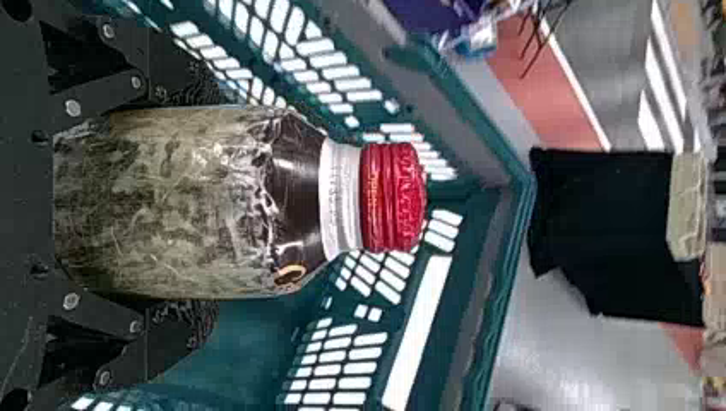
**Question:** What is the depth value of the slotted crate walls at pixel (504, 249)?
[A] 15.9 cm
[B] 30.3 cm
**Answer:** [B]

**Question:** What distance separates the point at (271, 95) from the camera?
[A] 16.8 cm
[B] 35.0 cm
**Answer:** [B]

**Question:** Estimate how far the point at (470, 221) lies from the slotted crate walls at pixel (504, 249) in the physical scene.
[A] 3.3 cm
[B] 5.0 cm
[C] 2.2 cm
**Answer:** [B]

